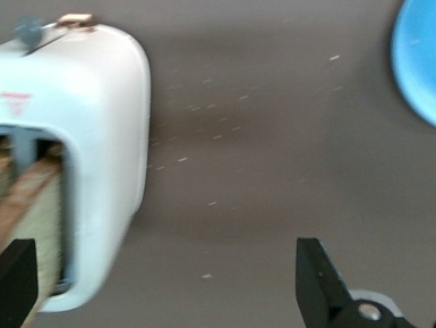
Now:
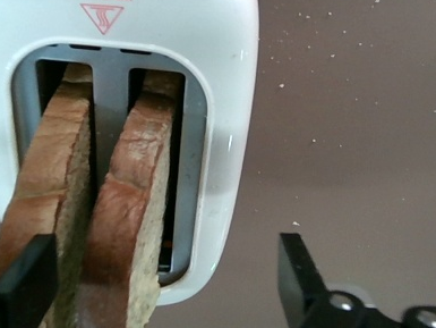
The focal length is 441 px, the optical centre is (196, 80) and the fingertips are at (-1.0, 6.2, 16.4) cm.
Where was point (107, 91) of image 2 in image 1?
[20, 152]
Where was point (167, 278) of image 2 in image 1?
[64, 289]
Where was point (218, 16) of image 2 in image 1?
[79, 107]
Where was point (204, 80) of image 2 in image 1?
[76, 144]
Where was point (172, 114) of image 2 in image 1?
[58, 167]
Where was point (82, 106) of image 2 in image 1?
[4, 160]
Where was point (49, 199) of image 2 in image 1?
out of view
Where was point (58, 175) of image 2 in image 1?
out of view
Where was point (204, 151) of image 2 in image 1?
[80, 191]
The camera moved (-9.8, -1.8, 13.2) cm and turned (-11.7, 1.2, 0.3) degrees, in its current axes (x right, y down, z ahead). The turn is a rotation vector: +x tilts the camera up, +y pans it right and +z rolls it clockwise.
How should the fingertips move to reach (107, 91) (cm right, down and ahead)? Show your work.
Same point in image 1: (20, 152)
Lens distortion: small
Corrected for the turn = (20, 152) rotated by (11.7, -1.2, -0.3) degrees = (12, 62)
Disparity in x = 12 - 107 = -95 px
Pixels from centre = 12 - 196 = -184 px
Depth = (focal length × move right - pixels from centre × move ahead) / disparity = (441 × (-9.8) - (-184) × 13.2) / (-95) = (-4321.8 - (-2428.8)) / (-95) = -1893 / (-95) = 19.9 cm
Right of the camera = (x - centre x) × depth / focal length = (107 - 196) × 19.9 / 441 = -4.0 cm
Down from the camera = (y - centre y) × depth / focal length = (91 - 80) × 19.9 / 441 = 0.5 cm
Offset = (right, down, depth) - fingertips = (-4.0, 0.5, 19.9) - (-1.0, 6.2, 16.4) = (-3.0, -5.7, 3.5) cm
Between the fingers? no
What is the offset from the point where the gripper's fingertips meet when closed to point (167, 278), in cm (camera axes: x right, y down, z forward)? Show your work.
Same point in image 1: (64, 289)
Lens distortion: small
Corrected for the turn = (64, 289) rotated by (11.7, -1.2, -0.3) degrees = (64, 189)
Disparity in x = 64 - 167 = -103 px
Pixels from centre = 64 - 196 = -132 px
Depth = (focal length × move right - pixels from centre × move ahead) / disparity = (441 × (-9.8) - (-132) × 13.2) / (-103) = (-4321.8 - (-1742.4)) / (-103) = -2579.4 / (-103) = 25.0 cm
Right of the camera = (x - centre x) × depth / focal length = (167 - 196) × 25.0 / 441 = -1.6 cm
Down from the camera = (y - centre y) × depth / focal length = (278 - 80) × 25.0 / 441 = 11.2 cm
Offset = (right, down, depth) - fingertips = (-1.6, 11.2, 25.0) - (-1.0, 6.2, 16.4) = (-0.6, 5.0, 8.6) cm
Between the fingers? no
